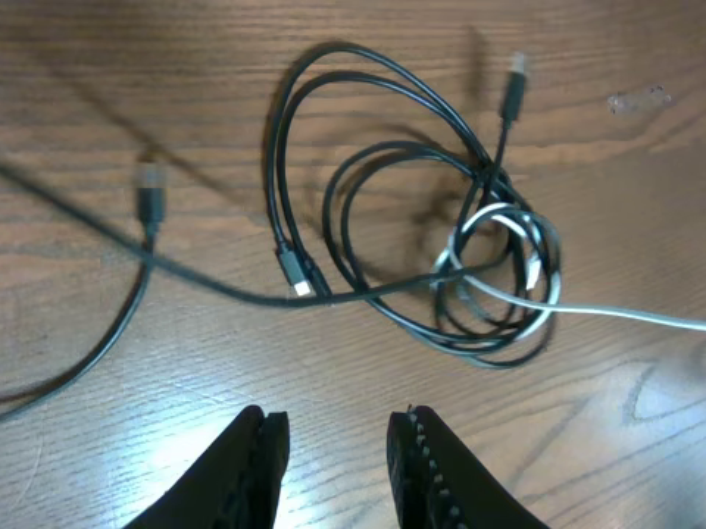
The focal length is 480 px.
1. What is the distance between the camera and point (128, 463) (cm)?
24.1 centimetres
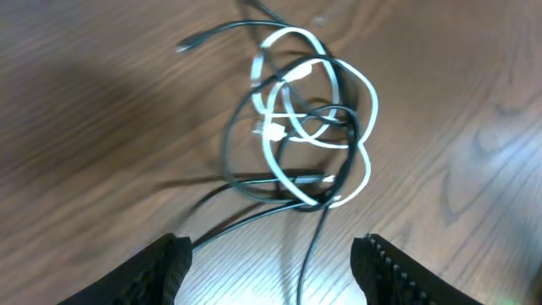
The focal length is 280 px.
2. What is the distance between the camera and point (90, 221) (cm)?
20.8 centimetres
